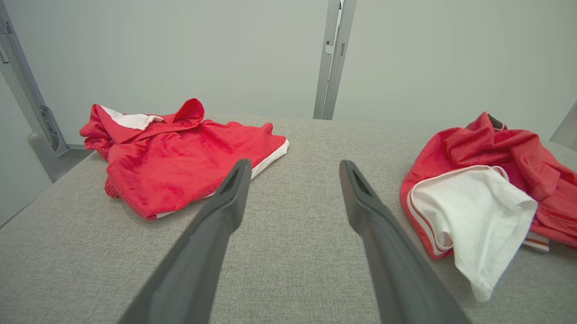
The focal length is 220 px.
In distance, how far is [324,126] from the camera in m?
0.451

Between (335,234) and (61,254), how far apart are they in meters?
0.259

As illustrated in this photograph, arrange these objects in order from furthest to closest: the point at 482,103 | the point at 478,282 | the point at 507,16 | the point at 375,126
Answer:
1. the point at 482,103
2. the point at 507,16
3. the point at 375,126
4. the point at 478,282

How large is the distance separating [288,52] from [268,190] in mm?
564

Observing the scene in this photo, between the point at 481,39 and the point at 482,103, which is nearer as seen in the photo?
the point at 481,39

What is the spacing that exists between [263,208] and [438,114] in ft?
2.782

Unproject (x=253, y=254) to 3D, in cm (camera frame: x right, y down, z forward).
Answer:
(-3.2, 9.3, 20.3)

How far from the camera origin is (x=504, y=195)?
0.206 m

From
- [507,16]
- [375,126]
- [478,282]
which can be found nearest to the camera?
[478,282]

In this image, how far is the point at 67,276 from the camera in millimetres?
174

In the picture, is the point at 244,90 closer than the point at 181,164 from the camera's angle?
No

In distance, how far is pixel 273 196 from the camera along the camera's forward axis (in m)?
0.261

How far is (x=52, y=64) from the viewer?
68.9 cm

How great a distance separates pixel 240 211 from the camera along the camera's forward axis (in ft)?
0.280

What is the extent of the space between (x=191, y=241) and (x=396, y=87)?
0.844 meters

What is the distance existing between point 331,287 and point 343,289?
0.034ft

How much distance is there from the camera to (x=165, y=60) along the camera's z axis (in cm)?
70.1

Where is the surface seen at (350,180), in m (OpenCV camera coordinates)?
(0.026, 0.011, 0.091)

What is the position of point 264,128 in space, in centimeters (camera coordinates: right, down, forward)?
(-3.6, -4.1, 34.1)

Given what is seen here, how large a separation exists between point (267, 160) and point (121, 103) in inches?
29.73

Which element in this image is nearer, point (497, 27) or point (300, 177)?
point (300, 177)

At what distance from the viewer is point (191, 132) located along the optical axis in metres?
0.351

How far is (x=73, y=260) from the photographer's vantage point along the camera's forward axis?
0.608ft
